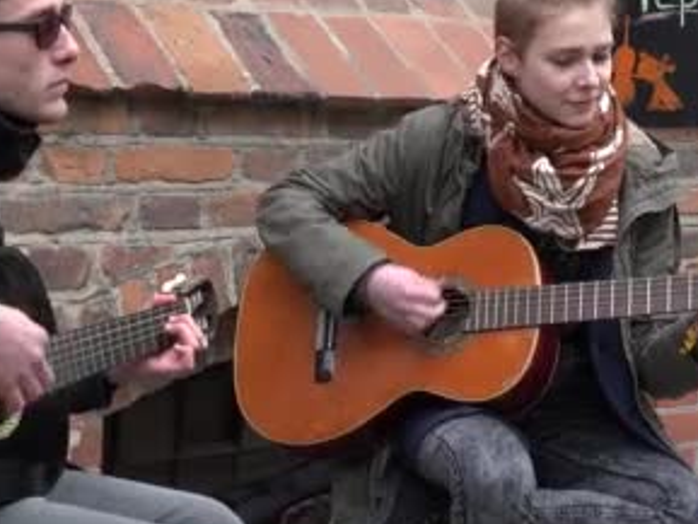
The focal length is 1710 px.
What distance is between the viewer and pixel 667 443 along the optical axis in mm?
3233

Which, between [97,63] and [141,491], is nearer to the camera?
[141,491]

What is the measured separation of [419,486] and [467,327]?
335 mm

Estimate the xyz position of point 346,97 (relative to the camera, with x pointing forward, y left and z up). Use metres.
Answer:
(3.79, 0.01, 0.36)

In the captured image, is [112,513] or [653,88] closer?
[112,513]

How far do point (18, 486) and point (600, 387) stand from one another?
1273mm

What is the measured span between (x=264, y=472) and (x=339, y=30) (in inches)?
45.3

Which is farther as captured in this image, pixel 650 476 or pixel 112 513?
pixel 650 476

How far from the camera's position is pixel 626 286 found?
2.98m

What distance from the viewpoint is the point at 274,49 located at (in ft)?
12.4

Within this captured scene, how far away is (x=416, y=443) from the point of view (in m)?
3.12

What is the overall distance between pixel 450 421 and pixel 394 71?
109 centimetres

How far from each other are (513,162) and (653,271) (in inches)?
13.8

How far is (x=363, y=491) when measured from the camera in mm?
3325

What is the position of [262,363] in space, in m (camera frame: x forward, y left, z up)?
(3.36, 0.17, -0.20)

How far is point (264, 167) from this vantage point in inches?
149

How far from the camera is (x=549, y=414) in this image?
10.9 ft

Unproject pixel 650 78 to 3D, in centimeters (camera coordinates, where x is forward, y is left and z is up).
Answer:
(372, -66, 40)

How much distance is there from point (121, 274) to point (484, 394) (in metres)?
0.92

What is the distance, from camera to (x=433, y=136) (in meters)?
3.34

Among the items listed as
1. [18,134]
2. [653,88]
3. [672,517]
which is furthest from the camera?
[653,88]

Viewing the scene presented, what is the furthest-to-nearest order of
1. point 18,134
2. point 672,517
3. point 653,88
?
1. point 653,88
2. point 672,517
3. point 18,134

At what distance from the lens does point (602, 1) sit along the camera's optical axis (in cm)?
316
